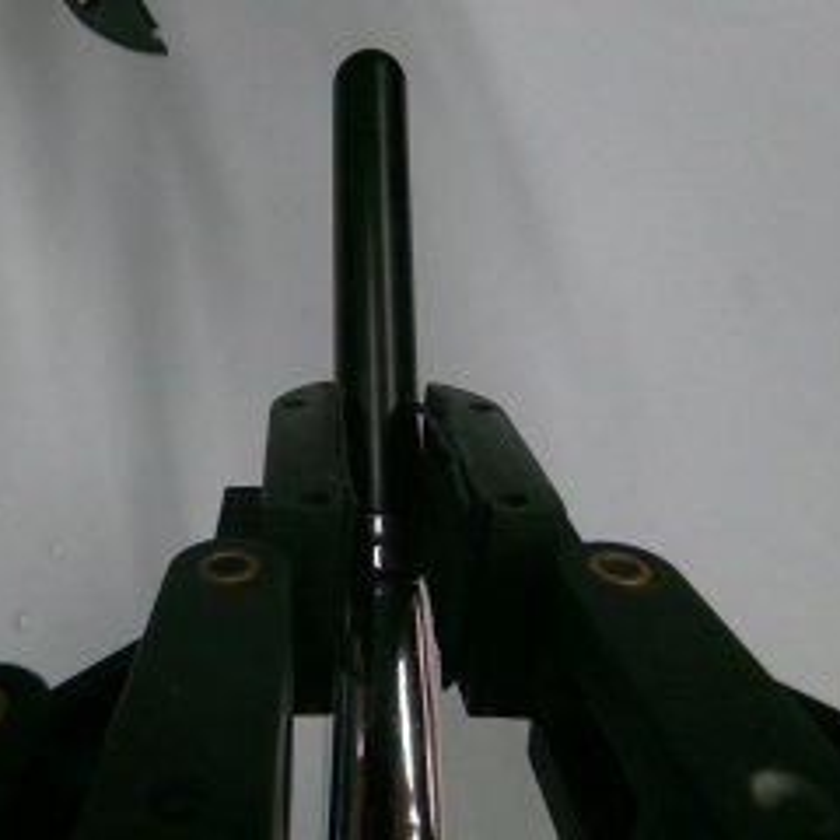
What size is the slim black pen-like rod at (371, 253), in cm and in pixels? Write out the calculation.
True size ≈ 5.9 cm
Edges: (363, 54), (383, 512)
Apparent size = √((383 - 363)² + (512 - 54)²) = 458 px
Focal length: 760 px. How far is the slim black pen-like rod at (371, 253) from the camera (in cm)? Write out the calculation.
Distance from the camera = focal length × true size / apparent size = 760 × 5.9 / 458 = 9.8 cm
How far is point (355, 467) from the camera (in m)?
0.09
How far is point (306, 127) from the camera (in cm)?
19.7
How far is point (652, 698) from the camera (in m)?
0.05
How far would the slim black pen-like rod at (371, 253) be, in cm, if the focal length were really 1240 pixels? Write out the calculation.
Distance from the camera = focal length × true size / apparent size = 1240 × 5.9 / 458 = 16.0 cm
